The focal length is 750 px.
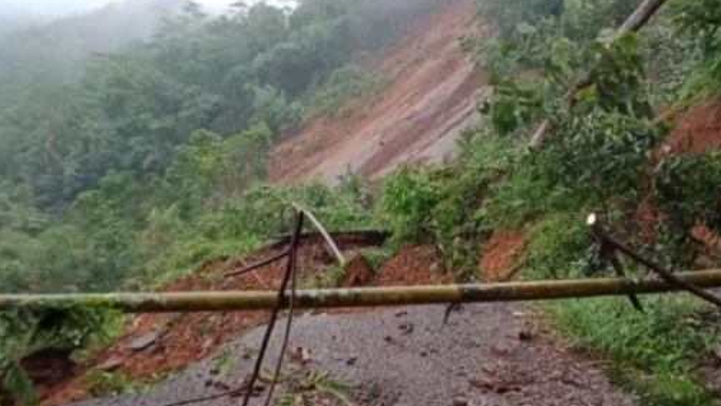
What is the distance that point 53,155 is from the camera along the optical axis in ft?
74.1

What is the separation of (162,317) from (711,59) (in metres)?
5.49

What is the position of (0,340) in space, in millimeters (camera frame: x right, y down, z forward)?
(-482, 184, 1018)

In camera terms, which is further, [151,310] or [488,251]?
[488,251]

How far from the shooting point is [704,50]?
23.9 feet

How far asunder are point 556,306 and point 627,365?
2.69ft

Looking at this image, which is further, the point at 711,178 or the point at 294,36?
the point at 294,36

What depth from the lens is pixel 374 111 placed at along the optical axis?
25073 millimetres

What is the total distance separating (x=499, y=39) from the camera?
18.0 m

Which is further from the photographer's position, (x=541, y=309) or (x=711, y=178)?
(x=541, y=309)

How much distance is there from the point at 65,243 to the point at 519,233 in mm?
6269

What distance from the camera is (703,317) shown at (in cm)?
348

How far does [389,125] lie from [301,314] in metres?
18.0

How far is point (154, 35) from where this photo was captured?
3491cm

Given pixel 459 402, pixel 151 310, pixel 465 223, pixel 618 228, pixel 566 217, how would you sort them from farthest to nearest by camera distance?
pixel 465 223
pixel 566 217
pixel 618 228
pixel 459 402
pixel 151 310

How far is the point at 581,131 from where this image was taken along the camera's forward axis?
3997mm

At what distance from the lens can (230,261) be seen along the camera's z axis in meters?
7.46

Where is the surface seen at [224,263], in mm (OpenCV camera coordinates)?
(-1373, 607, 7583)

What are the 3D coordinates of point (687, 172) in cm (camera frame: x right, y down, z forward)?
(145, -13, 327)

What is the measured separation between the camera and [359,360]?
349cm

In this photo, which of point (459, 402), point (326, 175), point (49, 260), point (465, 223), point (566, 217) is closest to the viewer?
point (459, 402)

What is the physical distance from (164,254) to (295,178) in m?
11.6

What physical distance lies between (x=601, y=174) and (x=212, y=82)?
1052 inches
